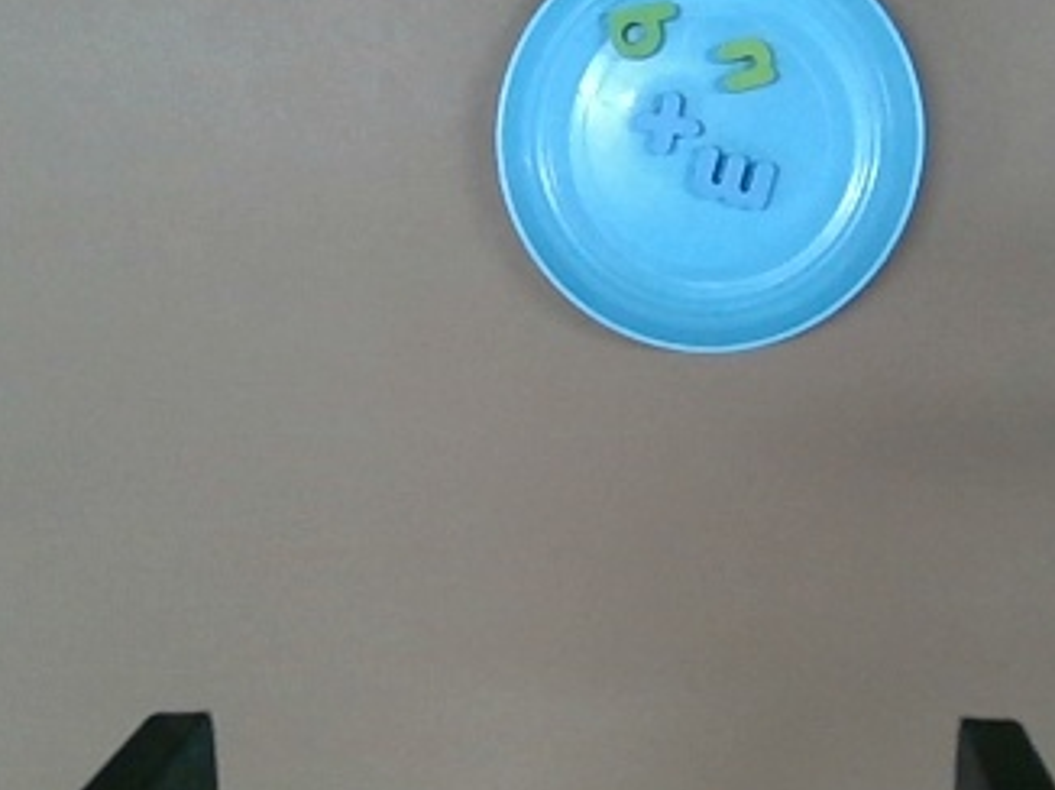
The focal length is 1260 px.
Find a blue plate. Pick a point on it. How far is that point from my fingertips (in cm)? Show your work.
Where the fingertips would meet: at (585, 789), depth ≈ 16.4 cm
Blue plate: at (716, 137), depth ≈ 60.3 cm
Forward = object depth - fingertip depth = 60.3 - 16.4 = 43.9 cm
Right of the fingertips ≈ 3.6 cm
Down from the fingertips ≈ -14.7 cm
Straight-line distance = sqrt(forward^2 + right^2 + down^2) = sqrt(43.9^2 + 3.6^2 + (-14.7)^2) = 46.4 cm
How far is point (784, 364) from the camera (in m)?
0.63
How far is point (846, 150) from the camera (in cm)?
60.1
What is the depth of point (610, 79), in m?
0.60
